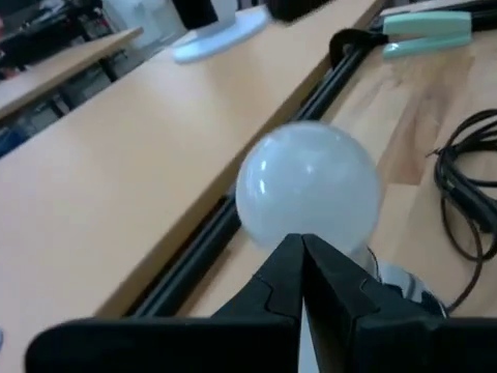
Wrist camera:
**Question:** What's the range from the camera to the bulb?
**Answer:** 12 centimetres

